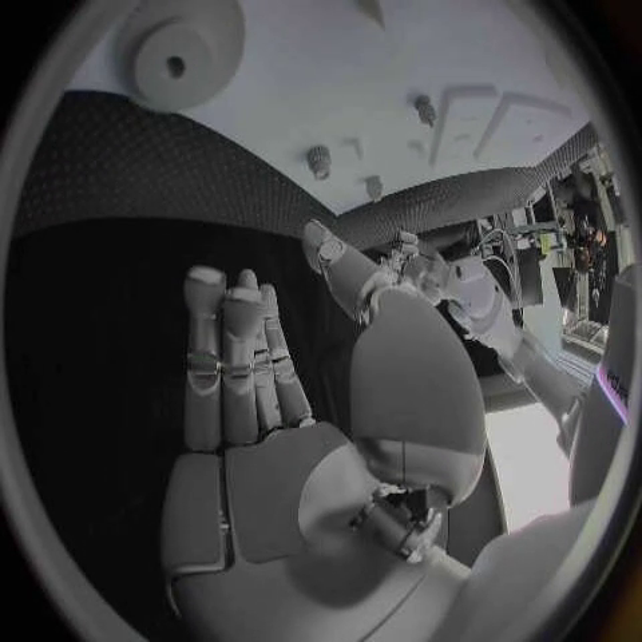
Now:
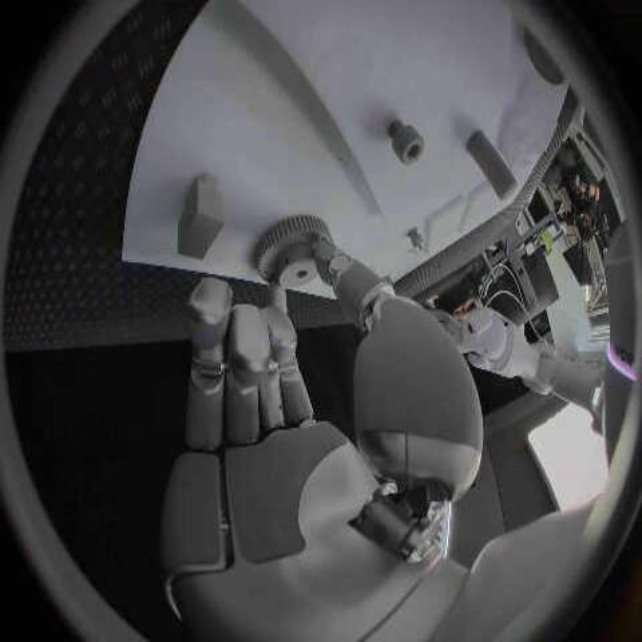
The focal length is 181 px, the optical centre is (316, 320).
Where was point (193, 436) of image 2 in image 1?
on the gripper
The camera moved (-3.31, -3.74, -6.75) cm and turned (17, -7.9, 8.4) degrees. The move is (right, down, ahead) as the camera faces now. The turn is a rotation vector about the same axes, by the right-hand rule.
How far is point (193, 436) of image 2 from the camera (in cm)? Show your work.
Match in image 1: it moves with the camera, so can't triangulate
Depth by eye ≈ 6.4 cm
